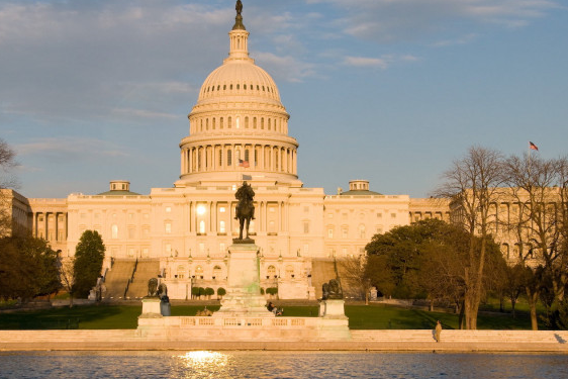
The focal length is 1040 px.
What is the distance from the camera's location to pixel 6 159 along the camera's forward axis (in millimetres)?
58773

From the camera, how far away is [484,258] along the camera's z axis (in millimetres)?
69037

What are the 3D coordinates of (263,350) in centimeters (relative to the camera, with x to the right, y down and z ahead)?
(-93, 726, 4664)

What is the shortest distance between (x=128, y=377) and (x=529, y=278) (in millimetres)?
40022

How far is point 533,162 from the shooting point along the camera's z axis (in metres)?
66.2

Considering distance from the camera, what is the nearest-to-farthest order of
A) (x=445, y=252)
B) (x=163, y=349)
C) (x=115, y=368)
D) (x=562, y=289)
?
(x=115, y=368) → (x=163, y=349) → (x=562, y=289) → (x=445, y=252)

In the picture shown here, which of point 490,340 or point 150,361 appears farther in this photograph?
point 490,340

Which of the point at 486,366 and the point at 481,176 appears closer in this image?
the point at 486,366

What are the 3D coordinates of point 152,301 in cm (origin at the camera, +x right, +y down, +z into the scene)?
(-678, 577, 5292)

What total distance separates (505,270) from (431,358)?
32339 millimetres

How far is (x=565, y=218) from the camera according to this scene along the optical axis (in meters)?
63.3

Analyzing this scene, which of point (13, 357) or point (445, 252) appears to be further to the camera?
point (445, 252)

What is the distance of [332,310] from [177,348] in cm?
924

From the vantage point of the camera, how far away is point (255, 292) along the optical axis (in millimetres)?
56478

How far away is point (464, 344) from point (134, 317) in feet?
107

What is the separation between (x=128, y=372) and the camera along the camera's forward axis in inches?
1416

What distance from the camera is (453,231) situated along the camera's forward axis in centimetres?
7026

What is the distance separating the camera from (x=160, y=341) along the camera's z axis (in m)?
49.3

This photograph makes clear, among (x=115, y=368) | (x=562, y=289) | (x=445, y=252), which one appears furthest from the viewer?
(x=445, y=252)

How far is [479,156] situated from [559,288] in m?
9.41

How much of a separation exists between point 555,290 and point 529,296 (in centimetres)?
403

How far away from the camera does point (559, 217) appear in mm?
69427

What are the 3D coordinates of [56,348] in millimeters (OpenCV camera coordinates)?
(-10396, 7238, 46736)
